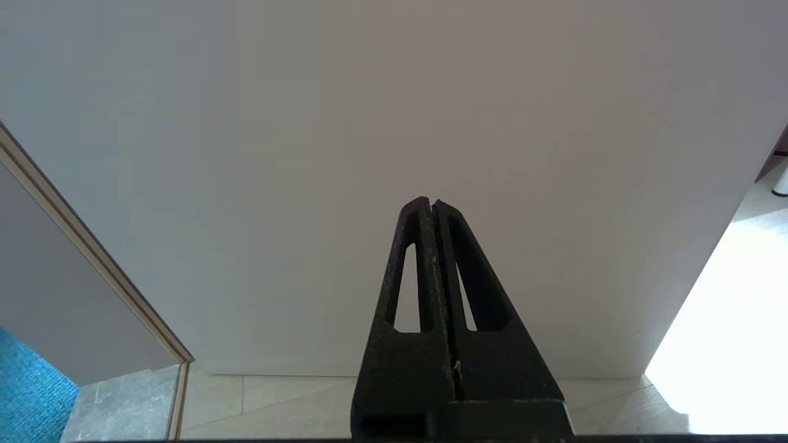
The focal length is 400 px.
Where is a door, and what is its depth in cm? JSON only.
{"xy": [394, 110], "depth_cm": 46.3}
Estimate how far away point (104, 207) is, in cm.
58.7
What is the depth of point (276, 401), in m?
0.852
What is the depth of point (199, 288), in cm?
70.2
